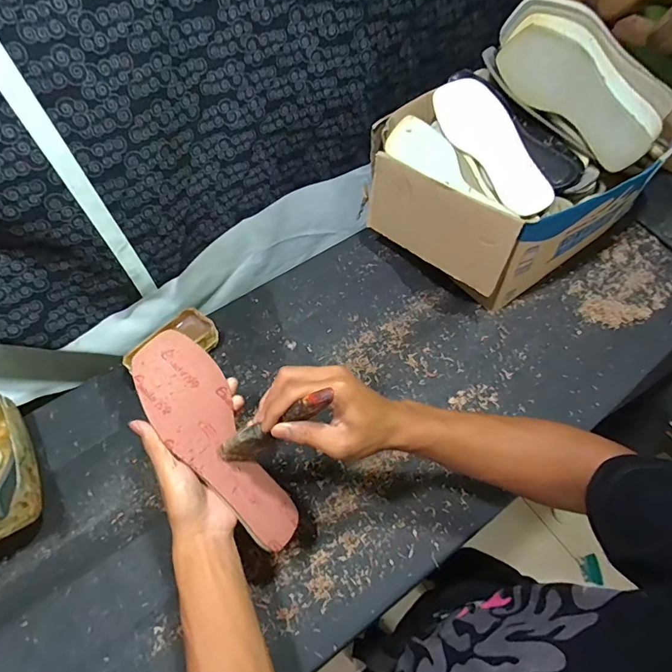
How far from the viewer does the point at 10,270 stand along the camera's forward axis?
60.8cm

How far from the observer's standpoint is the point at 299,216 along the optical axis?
0.964m

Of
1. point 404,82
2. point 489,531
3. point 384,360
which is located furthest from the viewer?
point 489,531

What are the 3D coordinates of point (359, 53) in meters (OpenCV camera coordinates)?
(0.039, -0.469, 0.736)

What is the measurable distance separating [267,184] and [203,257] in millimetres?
184

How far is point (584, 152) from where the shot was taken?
0.628 metres

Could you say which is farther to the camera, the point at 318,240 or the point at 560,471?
the point at 318,240

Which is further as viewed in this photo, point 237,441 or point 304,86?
point 304,86

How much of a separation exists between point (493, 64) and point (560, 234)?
277 millimetres

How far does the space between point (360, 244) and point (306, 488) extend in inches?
16.40

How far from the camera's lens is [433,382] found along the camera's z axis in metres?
0.608

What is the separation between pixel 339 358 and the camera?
66.4cm

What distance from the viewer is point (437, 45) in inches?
32.35

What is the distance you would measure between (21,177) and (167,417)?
1.202 ft

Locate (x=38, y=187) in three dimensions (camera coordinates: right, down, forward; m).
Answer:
(-0.374, -0.187, 0.542)

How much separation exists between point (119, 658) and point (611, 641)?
1.506 ft

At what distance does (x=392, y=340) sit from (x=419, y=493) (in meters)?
0.232

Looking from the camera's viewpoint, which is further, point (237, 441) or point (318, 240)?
point (318, 240)

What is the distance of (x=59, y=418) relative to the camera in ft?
1.940

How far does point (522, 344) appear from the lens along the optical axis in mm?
638

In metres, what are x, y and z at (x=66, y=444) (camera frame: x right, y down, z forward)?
(-0.358, 0.144, 0.570)

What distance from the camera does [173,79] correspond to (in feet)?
1.956

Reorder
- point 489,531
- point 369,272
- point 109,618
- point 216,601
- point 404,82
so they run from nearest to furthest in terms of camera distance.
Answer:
point 216,601 < point 109,618 < point 369,272 < point 404,82 < point 489,531
